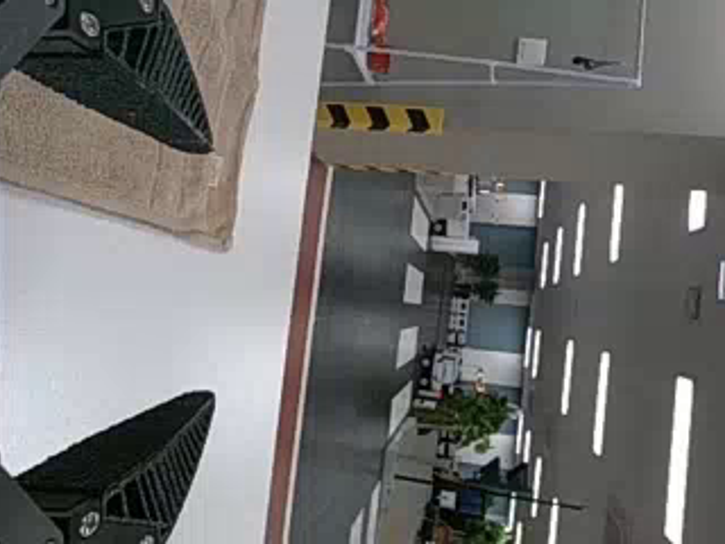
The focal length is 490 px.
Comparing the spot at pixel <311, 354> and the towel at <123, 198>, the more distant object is the spot at pixel <311, 354>.
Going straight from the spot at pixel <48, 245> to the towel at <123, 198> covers 6 centimetres.
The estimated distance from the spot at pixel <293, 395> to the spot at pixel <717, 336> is 289 centimetres.
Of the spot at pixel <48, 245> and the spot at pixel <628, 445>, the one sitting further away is the spot at pixel <628, 445>.
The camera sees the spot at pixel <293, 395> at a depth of 303 centimetres.
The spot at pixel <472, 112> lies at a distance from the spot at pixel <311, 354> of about 187 centimetres.
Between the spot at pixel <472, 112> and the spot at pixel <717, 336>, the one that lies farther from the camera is the spot at pixel <717, 336>.
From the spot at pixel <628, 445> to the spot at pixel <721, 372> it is 208 centimetres.
